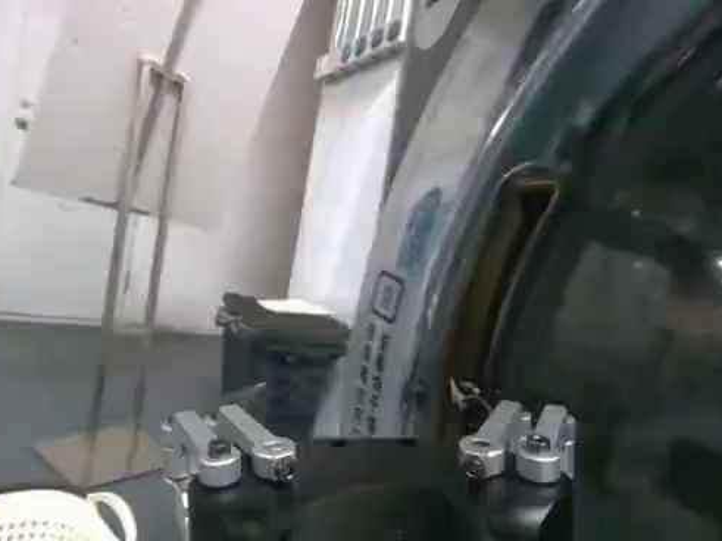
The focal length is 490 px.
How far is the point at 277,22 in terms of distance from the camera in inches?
56.54

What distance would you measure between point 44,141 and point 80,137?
0.262ft

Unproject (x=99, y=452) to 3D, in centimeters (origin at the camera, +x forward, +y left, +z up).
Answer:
(121.6, 67.7, -46.9)

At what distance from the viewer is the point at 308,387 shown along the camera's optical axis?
1.42 meters

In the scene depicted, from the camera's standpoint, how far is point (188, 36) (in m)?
1.30

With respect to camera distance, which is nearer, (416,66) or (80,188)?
(416,66)

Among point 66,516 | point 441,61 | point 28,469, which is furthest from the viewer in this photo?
point 28,469

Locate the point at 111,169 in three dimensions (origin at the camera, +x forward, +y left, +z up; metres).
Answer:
(1.250, 0.655, 0.263)

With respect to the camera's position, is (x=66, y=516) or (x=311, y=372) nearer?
(x=66, y=516)

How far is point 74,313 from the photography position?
2435 millimetres

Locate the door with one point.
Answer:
(660, 294)

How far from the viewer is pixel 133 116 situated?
1.25 metres

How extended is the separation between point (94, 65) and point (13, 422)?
97.1cm

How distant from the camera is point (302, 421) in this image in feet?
4.70

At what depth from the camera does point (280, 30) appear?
1449 mm

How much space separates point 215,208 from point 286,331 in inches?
17.84

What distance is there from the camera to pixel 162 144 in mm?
1336

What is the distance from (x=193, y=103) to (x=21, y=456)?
3.305ft
